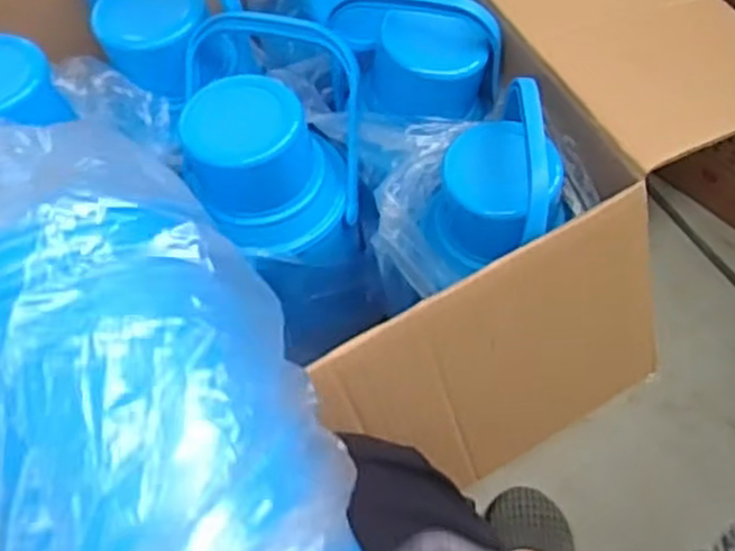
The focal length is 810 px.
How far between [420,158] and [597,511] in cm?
49.3

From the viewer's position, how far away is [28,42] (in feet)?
2.668

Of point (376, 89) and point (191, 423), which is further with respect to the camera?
point (376, 89)

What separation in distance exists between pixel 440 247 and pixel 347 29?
0.724ft

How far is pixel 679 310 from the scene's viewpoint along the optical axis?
0.992m

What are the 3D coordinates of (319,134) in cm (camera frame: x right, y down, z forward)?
(-4.1, -13.6, 79.1)

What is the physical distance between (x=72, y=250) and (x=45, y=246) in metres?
0.011

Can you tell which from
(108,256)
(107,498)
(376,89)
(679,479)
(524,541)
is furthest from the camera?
(679,479)

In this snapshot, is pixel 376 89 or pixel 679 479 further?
pixel 679 479

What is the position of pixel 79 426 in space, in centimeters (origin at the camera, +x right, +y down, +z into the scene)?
(-11.5, 6.2, 37.9)

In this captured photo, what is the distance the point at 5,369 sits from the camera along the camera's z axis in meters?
0.380

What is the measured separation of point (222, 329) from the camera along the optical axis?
0.415 meters

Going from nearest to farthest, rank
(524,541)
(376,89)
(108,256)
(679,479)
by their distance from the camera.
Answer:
(108,256) → (376,89) → (524,541) → (679,479)

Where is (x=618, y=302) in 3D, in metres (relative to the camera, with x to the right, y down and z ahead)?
(0.224, 0.025, 0.690)

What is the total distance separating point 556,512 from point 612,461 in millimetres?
116

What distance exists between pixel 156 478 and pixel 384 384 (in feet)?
0.843

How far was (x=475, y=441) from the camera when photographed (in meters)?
0.713

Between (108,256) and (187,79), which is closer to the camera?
(108,256)

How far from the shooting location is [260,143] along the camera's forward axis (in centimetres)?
73.3

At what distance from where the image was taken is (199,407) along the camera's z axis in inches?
15.24

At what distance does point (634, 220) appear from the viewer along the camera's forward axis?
2.047ft

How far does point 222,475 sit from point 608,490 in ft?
2.283

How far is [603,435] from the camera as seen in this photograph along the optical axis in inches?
38.37
